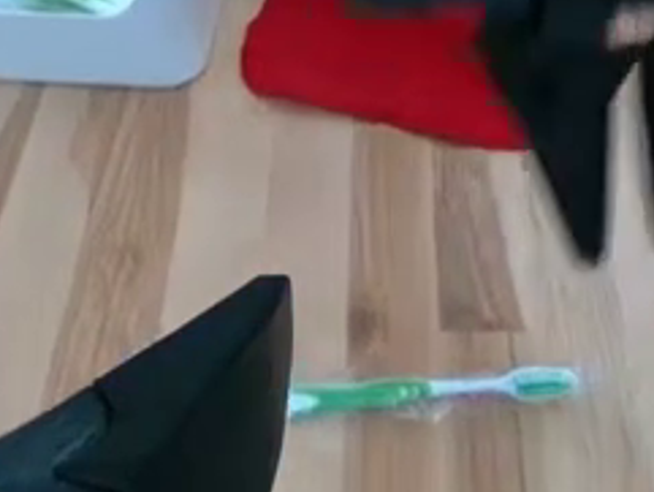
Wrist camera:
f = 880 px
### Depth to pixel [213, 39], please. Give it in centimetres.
Approximately 51.7 cm.

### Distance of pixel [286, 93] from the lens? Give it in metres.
Approximately 0.498 m.

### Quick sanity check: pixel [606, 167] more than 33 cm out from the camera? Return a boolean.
False

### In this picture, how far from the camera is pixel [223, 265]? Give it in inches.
Approximately 17.3 in.

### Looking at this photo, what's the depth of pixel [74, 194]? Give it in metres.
Approximately 0.466 m.

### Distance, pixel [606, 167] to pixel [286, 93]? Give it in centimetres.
Approximately 27.5 cm.

